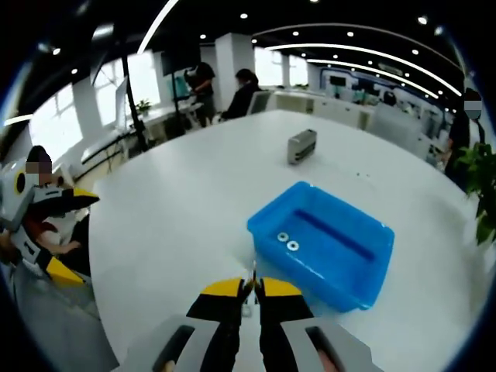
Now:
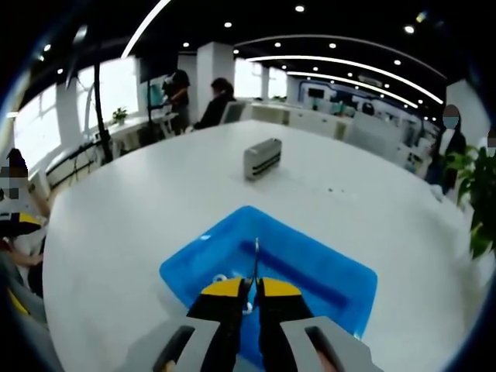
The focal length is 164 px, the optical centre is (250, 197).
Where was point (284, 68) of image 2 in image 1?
[303, 56]
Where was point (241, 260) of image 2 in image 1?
[297, 224]
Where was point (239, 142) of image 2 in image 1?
[271, 131]
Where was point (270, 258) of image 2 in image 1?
[318, 222]
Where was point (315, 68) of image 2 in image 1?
[335, 56]
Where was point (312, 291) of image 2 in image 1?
[348, 246]
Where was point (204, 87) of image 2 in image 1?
[226, 78]
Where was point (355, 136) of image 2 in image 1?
[378, 125]
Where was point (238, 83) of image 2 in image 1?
[259, 71]
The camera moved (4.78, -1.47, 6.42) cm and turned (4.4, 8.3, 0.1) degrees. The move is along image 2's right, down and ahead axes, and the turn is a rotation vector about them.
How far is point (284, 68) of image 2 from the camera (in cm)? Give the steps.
Same point in image 1: (303, 56)
Lens distortion: too large to triangulate
Estimated depth ≈ 431.1 cm
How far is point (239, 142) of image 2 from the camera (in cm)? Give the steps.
Same point in image 1: (271, 131)
Lens distortion: small
Without the rotation = (271, 131) rotated by (-4.4, -8.3, -0.1) degrees = (247, 146)
Parallax in x = 247 − 239 = 8 px, too small to triangulate
Estimated depth ≈ 57.7 cm
